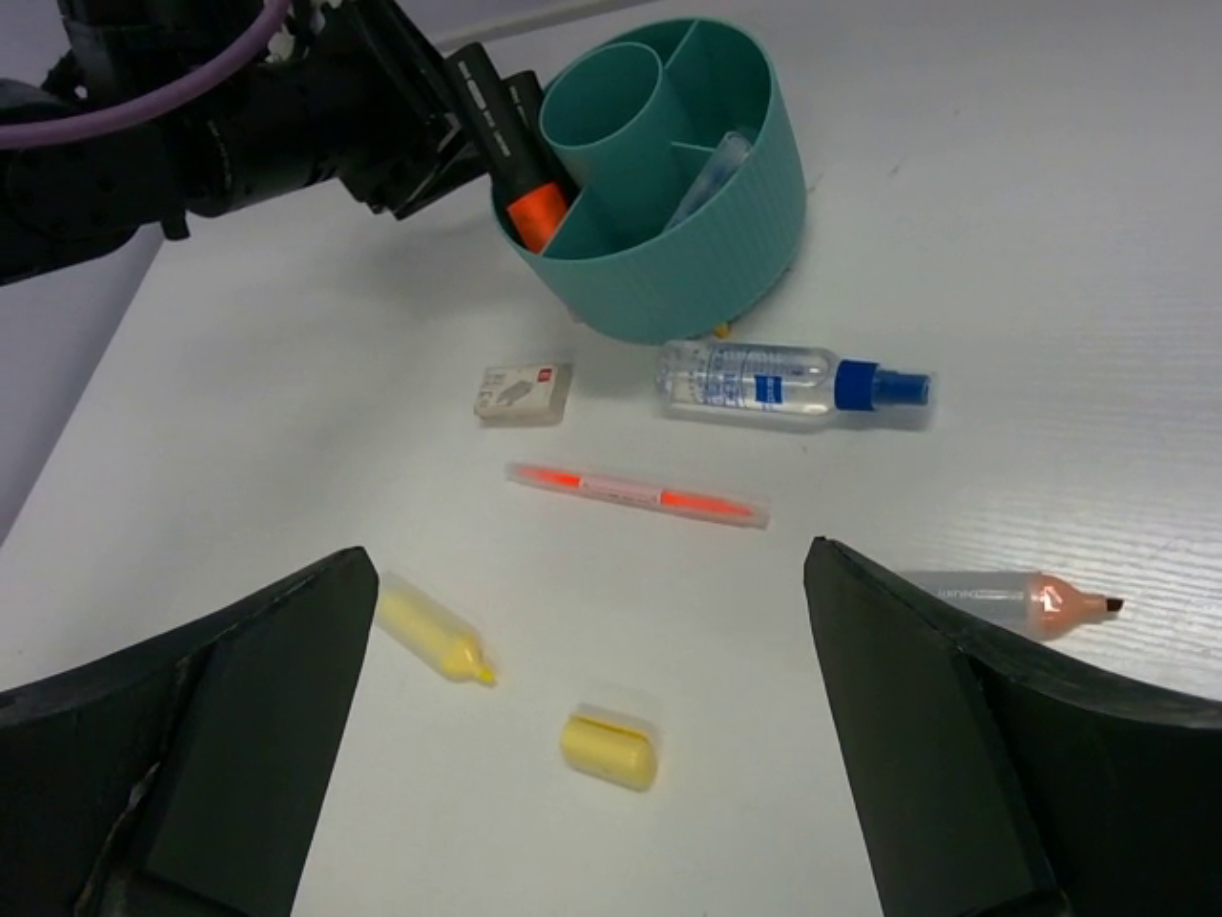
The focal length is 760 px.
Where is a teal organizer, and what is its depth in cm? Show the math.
Position in the image: (715, 268)
Endpoints: (589, 52), (724, 322)
Size in pixels = √((724 − 589)² + (322 − 52)²) = 302 px
Real size ≈ 14.1 cm
Depth = focal length × real size ÷ size in pixels = 760 × 14.1 ÷ 302 = 35.5 cm
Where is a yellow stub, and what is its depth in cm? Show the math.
Position in the image: (613, 753)
Endpoints: (563, 736), (655, 767)
Size in pixels = √((655 − 563)² + (767 − 736)²) = 97 px
Real size ≈ 4.2 cm
Depth = focal length × real size ÷ size in pixels = 760 × 4.2 ÷ 97 = 32.9 cm
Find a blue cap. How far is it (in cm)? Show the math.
Position in the image: (867, 386)
Endpoints: (835, 384), (928, 384)
Size in pixels = 928 − 835 = 93 px
Real size ≈ 3.9 cm
Depth = focal length × real size ÷ size in pixels = 760 × 3.9 ÷ 93 = 31.9 cm
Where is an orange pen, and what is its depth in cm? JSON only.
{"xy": [694, 505], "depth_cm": 36.7}
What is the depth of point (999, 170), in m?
0.371
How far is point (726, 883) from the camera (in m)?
0.295
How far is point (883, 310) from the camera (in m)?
0.367
